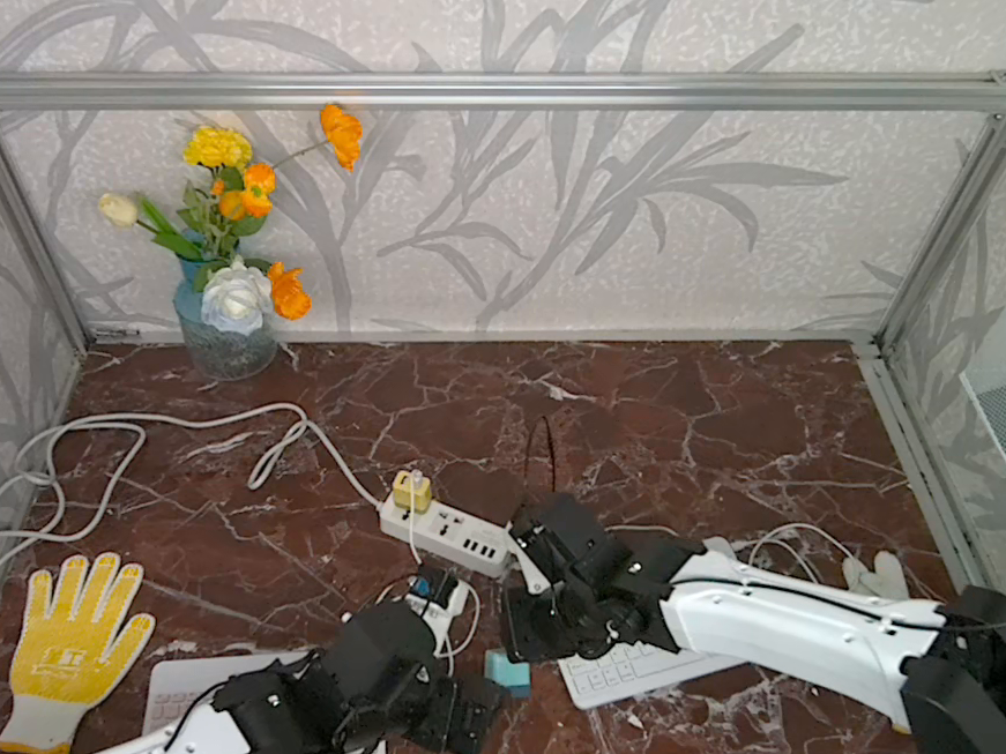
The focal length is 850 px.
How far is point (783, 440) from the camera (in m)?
1.121
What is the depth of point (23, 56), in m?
0.946
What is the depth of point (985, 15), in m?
0.921
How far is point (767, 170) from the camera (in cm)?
106.7
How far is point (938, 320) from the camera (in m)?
1.170
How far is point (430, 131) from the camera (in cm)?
103.0
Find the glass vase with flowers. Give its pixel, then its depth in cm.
(229, 305), 90.1 cm
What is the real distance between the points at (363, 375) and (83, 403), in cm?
38.5
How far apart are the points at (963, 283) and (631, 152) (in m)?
0.477
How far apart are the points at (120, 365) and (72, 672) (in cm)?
46.2
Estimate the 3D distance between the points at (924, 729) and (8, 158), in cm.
107.6
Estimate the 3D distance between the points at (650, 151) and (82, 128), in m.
0.688
